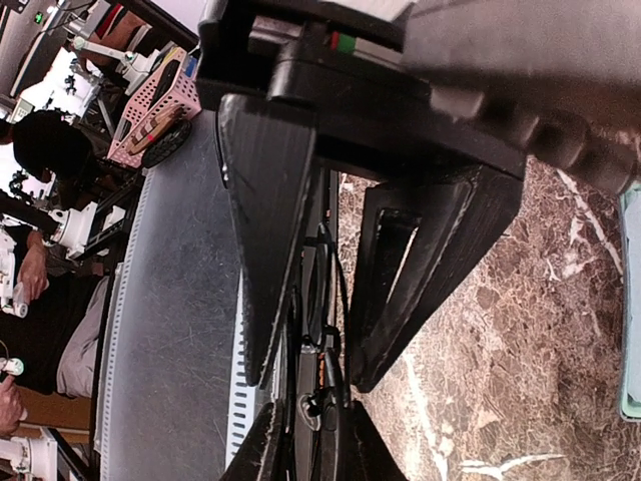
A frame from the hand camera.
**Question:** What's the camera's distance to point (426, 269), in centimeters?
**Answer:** The depth is 8 cm.

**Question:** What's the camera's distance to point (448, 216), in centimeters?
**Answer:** The depth is 8 cm.

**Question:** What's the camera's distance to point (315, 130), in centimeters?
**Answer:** The depth is 7 cm.

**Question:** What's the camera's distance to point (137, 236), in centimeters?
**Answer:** The depth is 61 cm.

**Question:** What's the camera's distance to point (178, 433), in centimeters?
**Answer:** The depth is 36 cm.

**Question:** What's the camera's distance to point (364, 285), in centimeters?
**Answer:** The depth is 11 cm.

